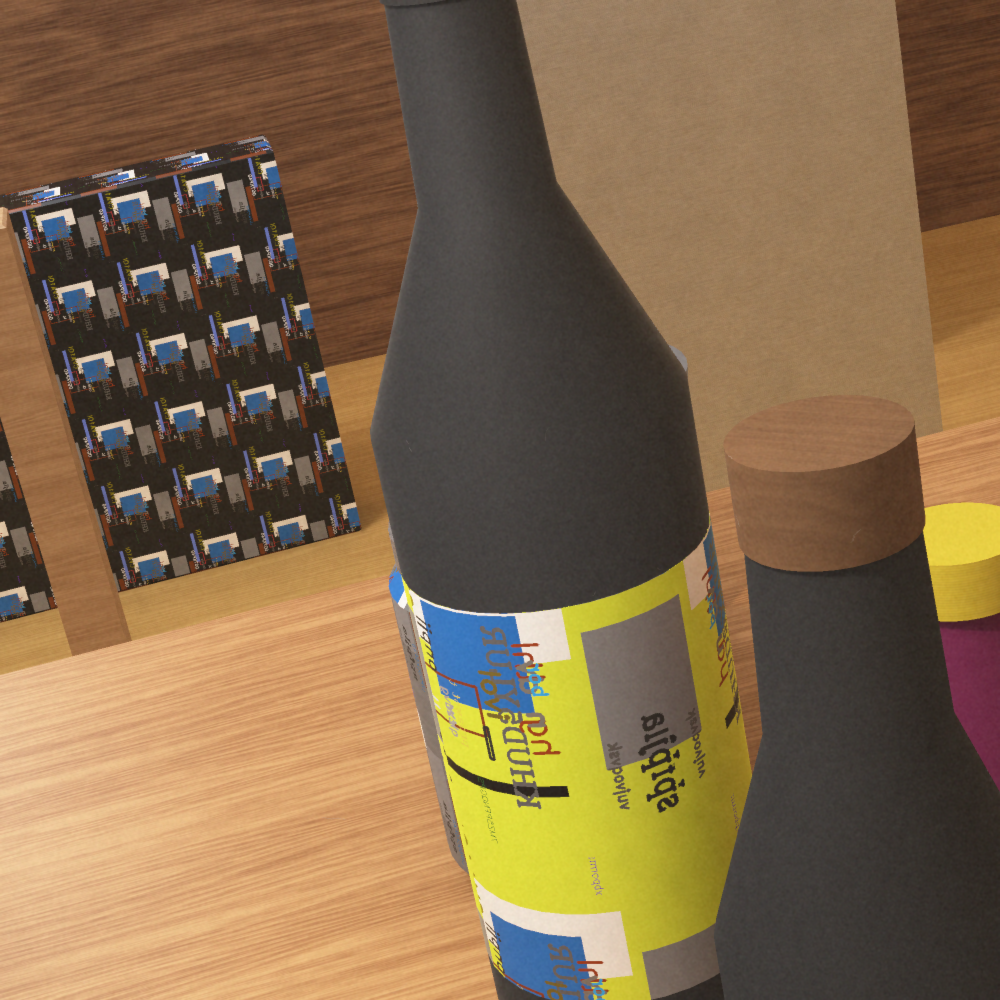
Estimate how far from the lens the point at x=846, y=870 is. Report lengths in inches. Answer in a sentence.
Answer:
The estimated depth of the point at x=846, y=870 from the camera is 13.4 inches.
Give me the depth of the point at x=696, y=975. Report lengths in inches. Answer in a sentence.
Answer:
From where the picture was taken, the point at x=696, y=975 is about 20.4 inches away.
I want to know how far the point at x=334, y=877 is from the camera. Report lengths in inches. Answer in a sentence.
Answer:
The z-distance from the camera to the point at x=334, y=877 is 26.3 inches.
How far do you reckon the point at x=696, y=975 is from the point at x=334, y=877? Report lengths in inches. Answer in a sentence.
Answer:
A string stretched from the point at x=696, y=975 to the point at x=334, y=877 would measure 7.1 inches.
Who's farther from the camera here, the point at x=126, y=605 or the point at x=348, y=414? Answer in a sentence.
Answer:
Checking the point at x=126, y=605 against the point at x=348, y=414, the farther from the camera turns out to be the point at x=348, y=414.
Tell me the distance from the camera to the point at x=561, y=712. Report lengths in inches. Answer in a sentence.
Answer:
In this image, the depth of the point at x=561, y=712 is roughly 19.1 inches.
What's the z-distance of the point at x=252, y=469 from the camera? Report lengths in inches. Answer in a sentence.
Answer:
Measured from the camera, the point at x=252, y=469 is 124.9 inches away.
Please estimate how far the point at x=846, y=870 lies from the point at x=126, y=605. Report lengths in inches. Answer in a sentence.
Answer:
Between the point at x=846, y=870 and the point at x=126, y=605, the distance is 113.4 inches.
